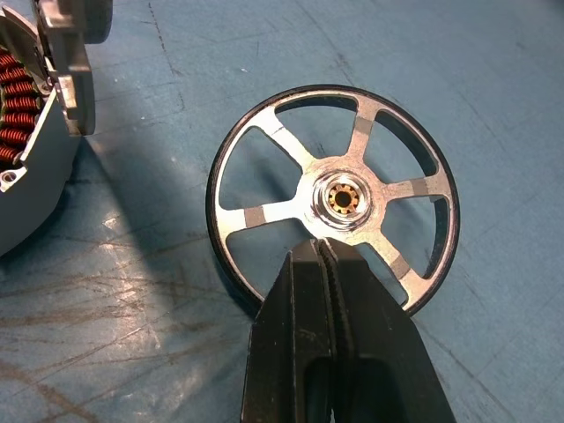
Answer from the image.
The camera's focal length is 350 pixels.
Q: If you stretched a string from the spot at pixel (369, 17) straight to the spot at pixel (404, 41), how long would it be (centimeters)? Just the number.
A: 2.7
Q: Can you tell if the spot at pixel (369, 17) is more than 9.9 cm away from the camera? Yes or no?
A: yes
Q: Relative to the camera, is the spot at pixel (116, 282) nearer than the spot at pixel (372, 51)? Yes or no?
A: yes
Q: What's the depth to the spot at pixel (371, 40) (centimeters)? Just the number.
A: 20.6
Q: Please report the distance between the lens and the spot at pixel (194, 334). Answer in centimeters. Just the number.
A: 10.8
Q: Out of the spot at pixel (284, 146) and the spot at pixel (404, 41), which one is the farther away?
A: spot at pixel (404, 41)
